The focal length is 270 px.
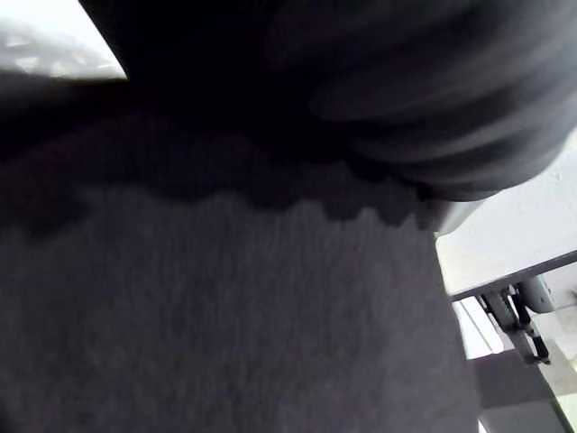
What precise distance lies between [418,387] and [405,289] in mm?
28

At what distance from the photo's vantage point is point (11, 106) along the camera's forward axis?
3.33 inches

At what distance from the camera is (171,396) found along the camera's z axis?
0.069 metres

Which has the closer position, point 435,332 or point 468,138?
point 468,138

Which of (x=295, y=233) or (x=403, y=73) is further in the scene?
(x=295, y=233)

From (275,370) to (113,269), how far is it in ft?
0.171

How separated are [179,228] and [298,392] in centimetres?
5.6

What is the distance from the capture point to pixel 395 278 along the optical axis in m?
0.089

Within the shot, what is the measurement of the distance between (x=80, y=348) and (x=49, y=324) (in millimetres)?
10

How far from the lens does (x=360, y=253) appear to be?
0.087 m

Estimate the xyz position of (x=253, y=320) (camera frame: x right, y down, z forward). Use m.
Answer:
(-0.012, 0.027, 0.076)

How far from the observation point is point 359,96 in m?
0.070

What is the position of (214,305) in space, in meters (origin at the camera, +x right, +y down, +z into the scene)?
(-0.023, 0.022, 0.076)

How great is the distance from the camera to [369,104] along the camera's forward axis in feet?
0.231

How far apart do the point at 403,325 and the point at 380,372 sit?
0.62 inches

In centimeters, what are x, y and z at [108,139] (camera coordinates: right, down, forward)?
(-5.8, -2.6, 8.5)

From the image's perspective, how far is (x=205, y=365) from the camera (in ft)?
0.234

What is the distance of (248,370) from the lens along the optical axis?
0.072 metres

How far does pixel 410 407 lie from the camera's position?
7.9 cm

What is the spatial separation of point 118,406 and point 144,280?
3.0 cm
